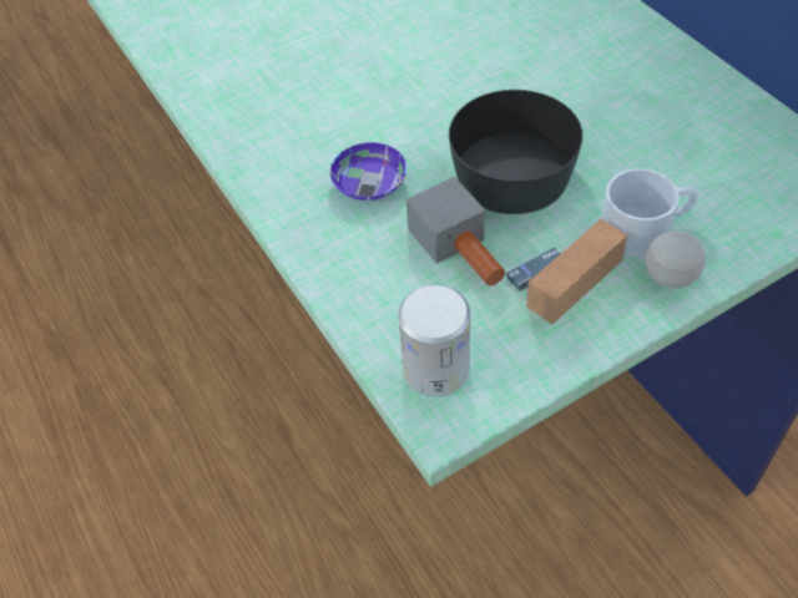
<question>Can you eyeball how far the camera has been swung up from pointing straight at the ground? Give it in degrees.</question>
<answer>38°</answer>
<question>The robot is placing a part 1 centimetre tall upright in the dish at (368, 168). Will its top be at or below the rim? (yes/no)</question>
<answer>yes</answer>
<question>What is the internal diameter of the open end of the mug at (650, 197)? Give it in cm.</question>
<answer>8 centimetres</answer>
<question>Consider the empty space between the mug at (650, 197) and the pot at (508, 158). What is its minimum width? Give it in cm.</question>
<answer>5 centimetres</answer>
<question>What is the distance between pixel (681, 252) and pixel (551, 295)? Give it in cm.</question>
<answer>15 centimetres</answer>
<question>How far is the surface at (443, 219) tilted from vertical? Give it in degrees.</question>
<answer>90°</answer>
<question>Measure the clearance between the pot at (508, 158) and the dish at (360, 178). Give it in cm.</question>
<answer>6 centimetres</answer>
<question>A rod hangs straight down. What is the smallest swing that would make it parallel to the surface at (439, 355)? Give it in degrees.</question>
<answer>0°</answer>
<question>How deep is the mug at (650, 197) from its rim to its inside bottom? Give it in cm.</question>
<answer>7 centimetres</answer>
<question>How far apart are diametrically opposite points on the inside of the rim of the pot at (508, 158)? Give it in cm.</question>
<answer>16 centimetres</answer>
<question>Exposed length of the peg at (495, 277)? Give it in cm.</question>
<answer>7 centimetres</answer>
